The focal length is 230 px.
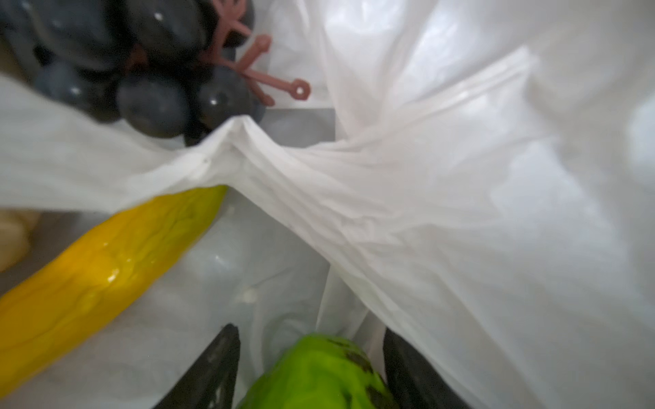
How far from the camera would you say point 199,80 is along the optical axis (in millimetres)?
67

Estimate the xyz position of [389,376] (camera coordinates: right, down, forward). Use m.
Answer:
(0.029, 0.061, 0.087)

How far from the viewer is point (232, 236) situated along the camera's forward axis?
108 millimetres

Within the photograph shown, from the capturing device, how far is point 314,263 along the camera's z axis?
0.113m

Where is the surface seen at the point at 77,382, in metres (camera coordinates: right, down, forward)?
(-0.100, 0.071, 0.097)

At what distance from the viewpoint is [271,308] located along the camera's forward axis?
0.109m

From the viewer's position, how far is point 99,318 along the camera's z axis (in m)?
0.078

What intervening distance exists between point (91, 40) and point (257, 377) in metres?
0.127

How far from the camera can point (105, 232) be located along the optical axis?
7.6 centimetres

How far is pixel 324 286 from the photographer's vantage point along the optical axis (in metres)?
0.113

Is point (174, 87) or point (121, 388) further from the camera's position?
point (121, 388)

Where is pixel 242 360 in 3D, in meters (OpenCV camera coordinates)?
(-0.033, 0.068, 0.106)

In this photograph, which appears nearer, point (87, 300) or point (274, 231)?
point (87, 300)

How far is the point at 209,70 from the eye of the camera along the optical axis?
6.8cm

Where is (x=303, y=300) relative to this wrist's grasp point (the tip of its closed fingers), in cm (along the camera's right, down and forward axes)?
(-0.4, -0.7, 1.7)

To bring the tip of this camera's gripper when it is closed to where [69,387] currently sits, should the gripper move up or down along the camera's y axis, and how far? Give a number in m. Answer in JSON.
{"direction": "down", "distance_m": 0.022}

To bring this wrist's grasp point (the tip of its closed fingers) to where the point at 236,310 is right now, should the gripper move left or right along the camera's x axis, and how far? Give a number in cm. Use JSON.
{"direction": "left", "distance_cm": 3.5}

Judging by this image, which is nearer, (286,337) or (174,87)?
(174,87)

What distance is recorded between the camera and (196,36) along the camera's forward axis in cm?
6.2

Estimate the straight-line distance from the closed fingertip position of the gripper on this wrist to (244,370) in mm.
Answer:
40

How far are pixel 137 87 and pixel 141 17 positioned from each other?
1.6 centimetres

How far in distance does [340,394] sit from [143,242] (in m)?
0.079

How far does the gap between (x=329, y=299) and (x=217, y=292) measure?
52 mm

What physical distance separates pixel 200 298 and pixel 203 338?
0.056 ft
